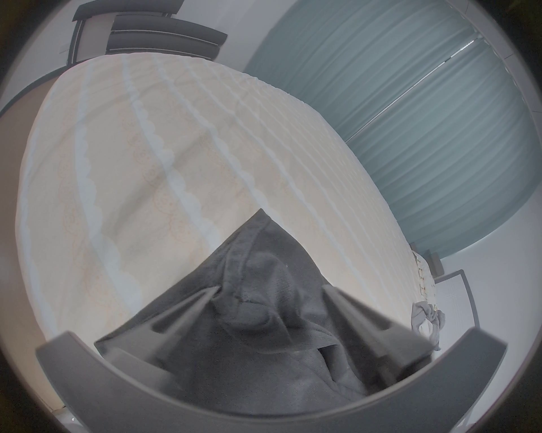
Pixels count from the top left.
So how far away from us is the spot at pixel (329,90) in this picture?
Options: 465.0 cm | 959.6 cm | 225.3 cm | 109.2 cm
109.2 cm
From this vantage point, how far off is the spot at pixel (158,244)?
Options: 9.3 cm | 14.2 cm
9.3 cm
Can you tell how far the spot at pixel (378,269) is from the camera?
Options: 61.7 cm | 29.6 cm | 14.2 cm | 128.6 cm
29.6 cm
